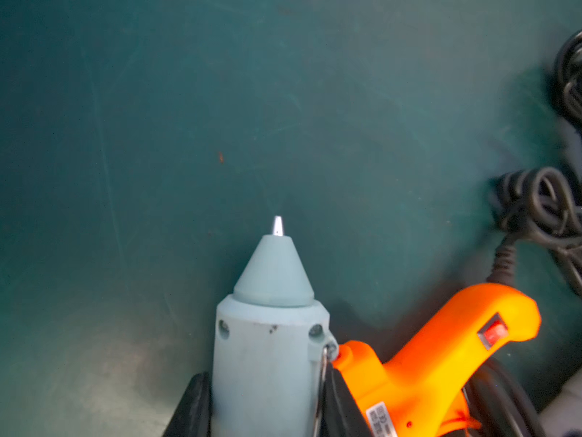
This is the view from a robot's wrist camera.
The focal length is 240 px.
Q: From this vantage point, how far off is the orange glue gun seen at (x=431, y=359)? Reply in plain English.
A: Its depth is about 10 cm.
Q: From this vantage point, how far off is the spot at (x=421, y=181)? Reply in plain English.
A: Its depth is about 13 cm.
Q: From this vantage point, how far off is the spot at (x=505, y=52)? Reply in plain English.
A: Its depth is about 15 cm.
